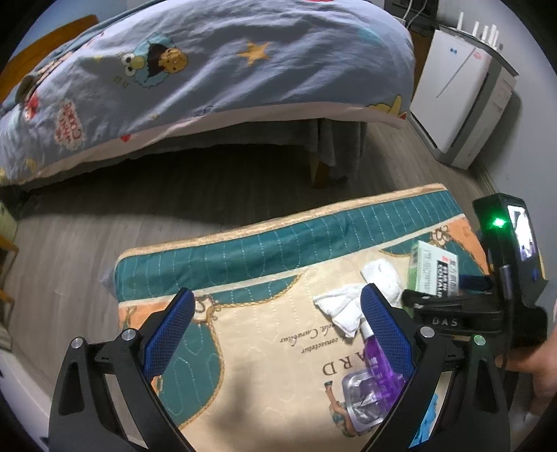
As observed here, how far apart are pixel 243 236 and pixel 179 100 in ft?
0.95

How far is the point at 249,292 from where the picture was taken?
20.6cm

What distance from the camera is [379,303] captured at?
3.54 inches

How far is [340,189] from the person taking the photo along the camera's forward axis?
1.917 ft

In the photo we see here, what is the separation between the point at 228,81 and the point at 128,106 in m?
0.23

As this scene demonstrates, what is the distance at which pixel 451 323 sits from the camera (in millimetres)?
121

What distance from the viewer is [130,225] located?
0.50 metres

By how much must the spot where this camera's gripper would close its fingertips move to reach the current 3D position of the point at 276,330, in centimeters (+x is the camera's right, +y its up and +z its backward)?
(-0.2, -6.2, -5.7)

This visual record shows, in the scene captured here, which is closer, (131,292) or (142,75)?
(131,292)

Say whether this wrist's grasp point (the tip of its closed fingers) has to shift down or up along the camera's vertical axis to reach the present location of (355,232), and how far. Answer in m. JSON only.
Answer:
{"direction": "up", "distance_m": 0.031}

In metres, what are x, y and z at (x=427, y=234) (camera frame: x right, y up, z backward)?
(0.204, -0.006, -0.243)

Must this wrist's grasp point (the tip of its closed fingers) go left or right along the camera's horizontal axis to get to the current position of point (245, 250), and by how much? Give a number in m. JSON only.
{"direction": "left", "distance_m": 0.034}

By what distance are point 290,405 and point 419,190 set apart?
332 mm

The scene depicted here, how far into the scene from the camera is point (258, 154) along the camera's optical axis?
25.48 inches

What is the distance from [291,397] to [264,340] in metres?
0.07

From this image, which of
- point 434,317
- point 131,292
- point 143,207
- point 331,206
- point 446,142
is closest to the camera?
point 434,317

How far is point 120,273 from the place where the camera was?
0.20 meters

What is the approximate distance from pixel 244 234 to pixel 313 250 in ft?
0.25

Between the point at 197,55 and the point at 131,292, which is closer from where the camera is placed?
the point at 131,292

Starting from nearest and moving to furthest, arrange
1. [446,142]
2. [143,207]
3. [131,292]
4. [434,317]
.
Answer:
1. [434,317]
2. [131,292]
3. [143,207]
4. [446,142]

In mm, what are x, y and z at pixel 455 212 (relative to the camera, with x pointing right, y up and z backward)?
(288, 27, -260)

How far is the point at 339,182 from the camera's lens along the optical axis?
1.924 ft

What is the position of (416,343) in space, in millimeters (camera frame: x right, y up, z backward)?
(53, -44, -61)

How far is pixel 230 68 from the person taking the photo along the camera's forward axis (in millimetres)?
268

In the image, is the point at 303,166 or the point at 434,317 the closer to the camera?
the point at 434,317

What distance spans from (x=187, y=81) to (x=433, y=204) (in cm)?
46.1

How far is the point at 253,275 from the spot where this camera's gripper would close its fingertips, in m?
0.09
